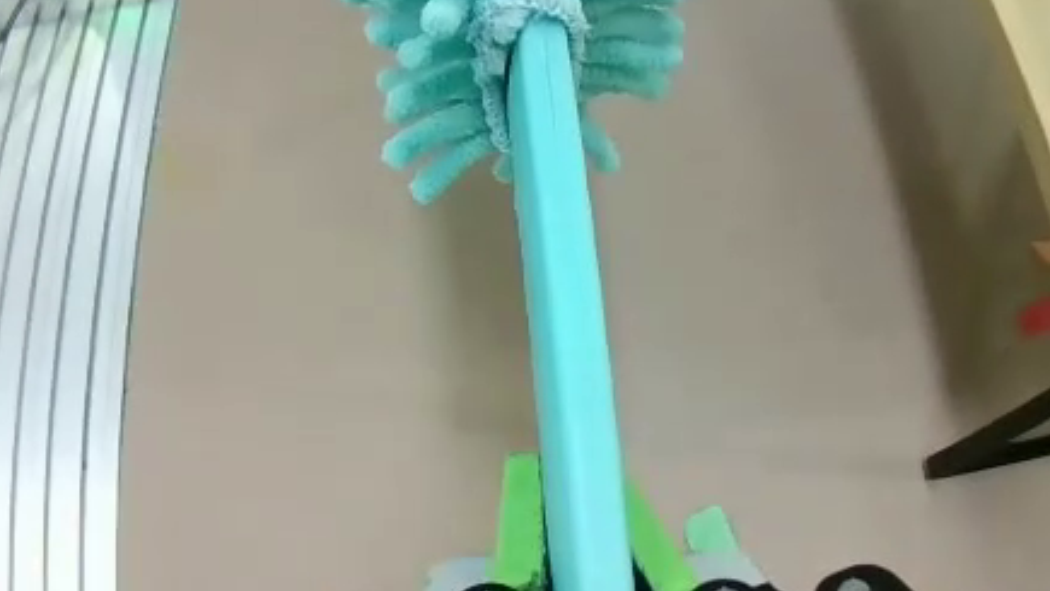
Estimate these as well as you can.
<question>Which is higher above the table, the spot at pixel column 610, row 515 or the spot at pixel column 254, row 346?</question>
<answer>the spot at pixel column 610, row 515</answer>
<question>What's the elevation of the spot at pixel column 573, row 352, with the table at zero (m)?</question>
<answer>0.284 m</answer>
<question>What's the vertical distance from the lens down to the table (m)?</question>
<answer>0.404 m</answer>
